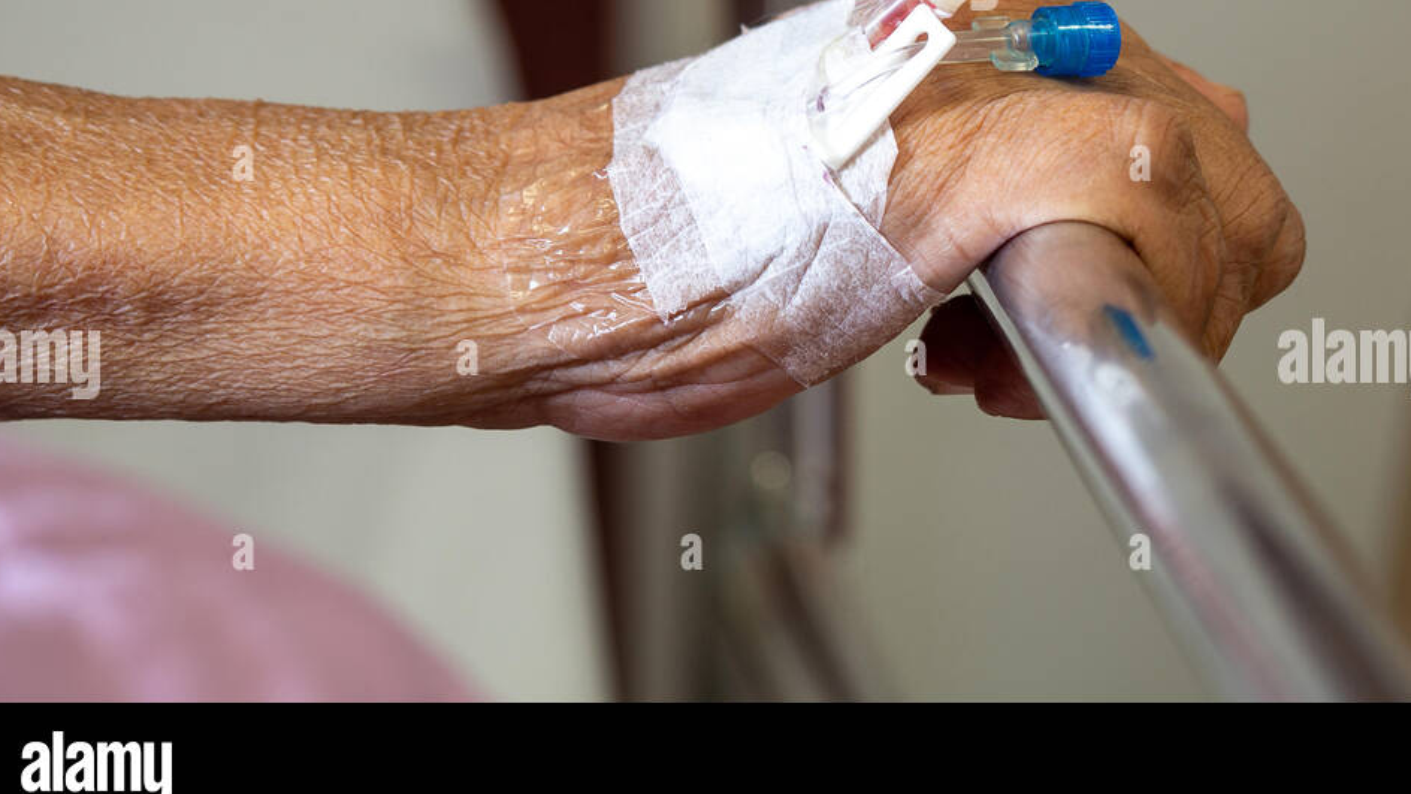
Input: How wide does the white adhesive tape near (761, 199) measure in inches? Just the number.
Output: 2.3
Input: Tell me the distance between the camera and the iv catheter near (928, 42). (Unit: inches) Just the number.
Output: 18.5
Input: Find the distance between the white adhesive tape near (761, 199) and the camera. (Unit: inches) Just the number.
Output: 18.7
